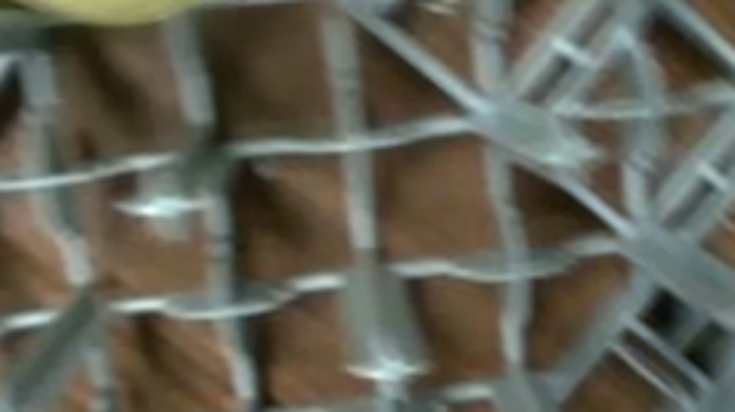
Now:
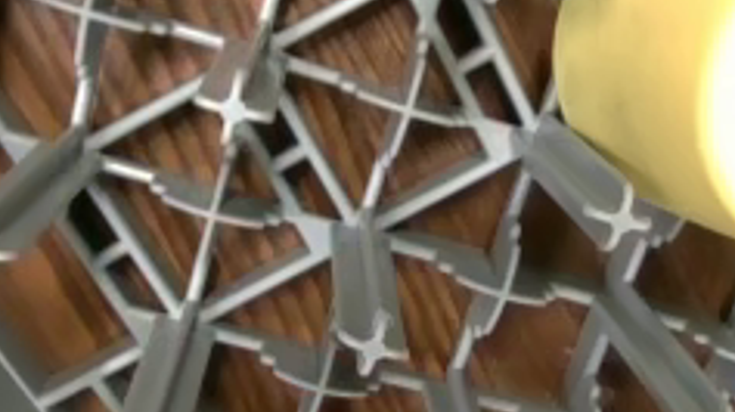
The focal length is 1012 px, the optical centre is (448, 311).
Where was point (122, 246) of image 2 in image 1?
out of view
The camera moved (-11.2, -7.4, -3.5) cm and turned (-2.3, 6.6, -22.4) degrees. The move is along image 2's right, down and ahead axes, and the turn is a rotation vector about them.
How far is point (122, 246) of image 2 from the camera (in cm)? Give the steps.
Same point in image 1: out of view, so can't triangulate
Depth ≈ 25.6 cm
